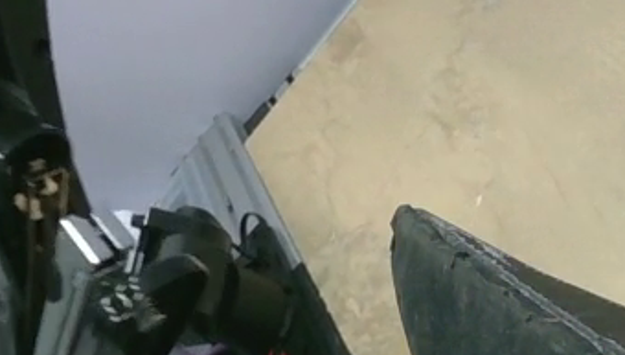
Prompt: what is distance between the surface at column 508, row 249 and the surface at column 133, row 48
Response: 44.0 centimetres

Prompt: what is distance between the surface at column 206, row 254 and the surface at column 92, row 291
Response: 36.6 centimetres

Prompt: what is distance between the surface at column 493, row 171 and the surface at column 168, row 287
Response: 39.1 centimetres

